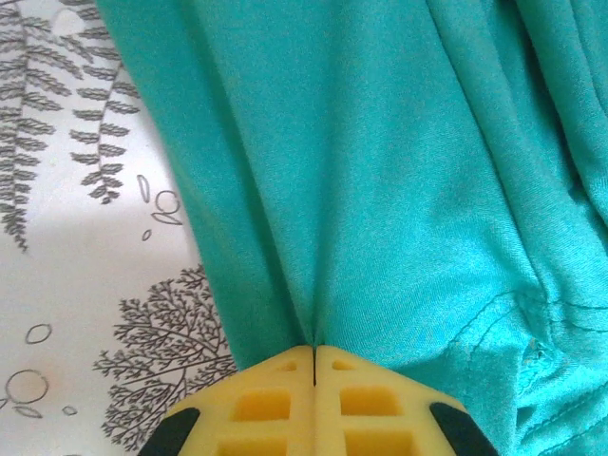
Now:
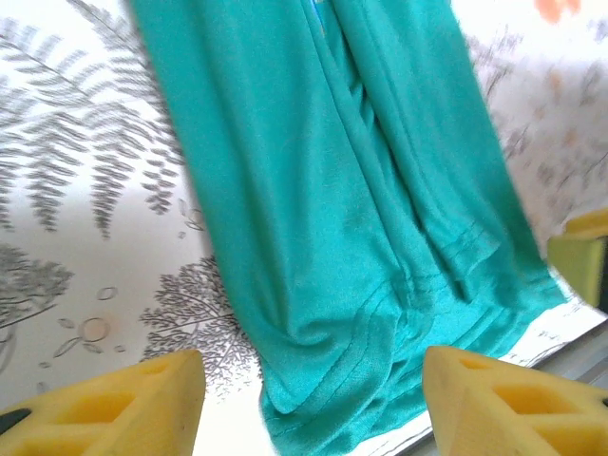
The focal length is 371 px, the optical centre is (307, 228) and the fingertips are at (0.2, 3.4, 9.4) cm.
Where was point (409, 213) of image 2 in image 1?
[569, 185]
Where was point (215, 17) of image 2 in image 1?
out of view
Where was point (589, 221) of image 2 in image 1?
out of view
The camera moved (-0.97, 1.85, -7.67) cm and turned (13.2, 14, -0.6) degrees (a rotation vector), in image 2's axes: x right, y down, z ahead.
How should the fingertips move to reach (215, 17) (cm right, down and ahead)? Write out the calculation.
Same point in image 1: out of view, so can't triangulate
Estimated depth ~ 16.3 cm
Right of the camera = (x - centre x) * depth / focal length = (215 - 307) * 16.3 / 371 = -4.0 cm
Down from the camera = (y - centre y) * depth / focal length = (17 - 228) * 16.3 / 371 = -9.3 cm
From the fingertips = (right, down, depth) - fingertips = (-4.0, -9.3, 16.3) - (0.2, 3.4, 9.4) = (-4.2, -12.7, 6.9) cm
Between the fingers? no
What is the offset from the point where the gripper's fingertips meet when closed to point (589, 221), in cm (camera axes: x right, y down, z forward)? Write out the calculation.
Same point in image 1: out of view, so can't triangulate
Estimated depth ~ 21.7 cm
Right of the camera ~ 16.7 cm
Down from the camera ~ -0.4 cm
From the fingertips = (right, down, depth) - fingertips = (16.7, -0.4, 21.7) - (0.2, 3.4, 9.4) = (16.5, -3.8, 12.3) cm
Between the fingers? no
